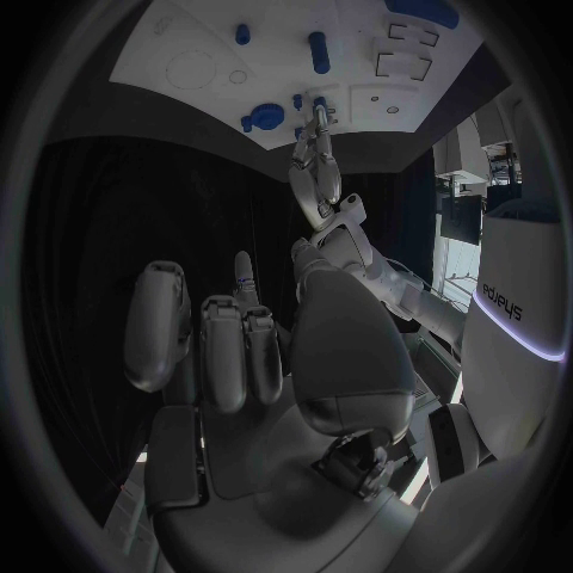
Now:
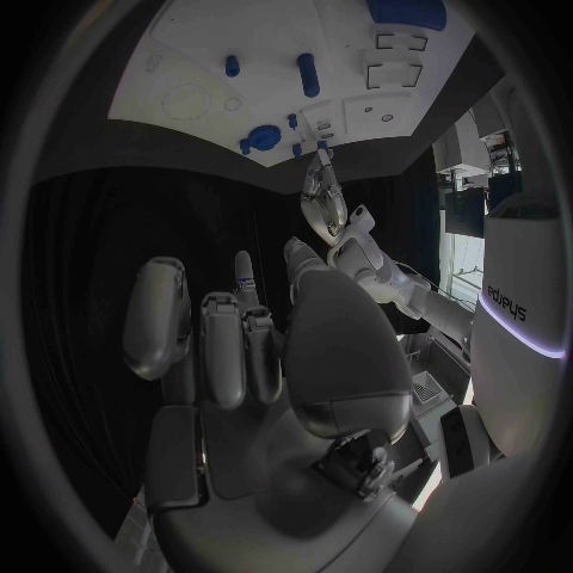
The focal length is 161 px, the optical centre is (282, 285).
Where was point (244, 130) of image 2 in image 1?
[247, 107]
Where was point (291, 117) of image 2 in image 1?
[297, 97]
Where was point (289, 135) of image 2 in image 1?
[292, 116]
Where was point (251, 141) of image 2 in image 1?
[253, 119]
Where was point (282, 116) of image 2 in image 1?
[287, 95]
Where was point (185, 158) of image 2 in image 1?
[184, 131]
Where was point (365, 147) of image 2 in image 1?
[368, 139]
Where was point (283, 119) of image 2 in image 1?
[288, 99]
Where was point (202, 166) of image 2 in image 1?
[201, 142]
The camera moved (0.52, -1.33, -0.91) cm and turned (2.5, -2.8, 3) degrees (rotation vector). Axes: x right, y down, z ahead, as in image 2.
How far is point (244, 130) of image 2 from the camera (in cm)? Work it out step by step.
In image 1: (247, 107)
Lens distortion: too large to triangulate
Depth ≈ 22.8 cm
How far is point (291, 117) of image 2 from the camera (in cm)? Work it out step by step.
In image 1: (297, 97)
Lens distortion: too large to triangulate
Depth ≈ 21.0 cm
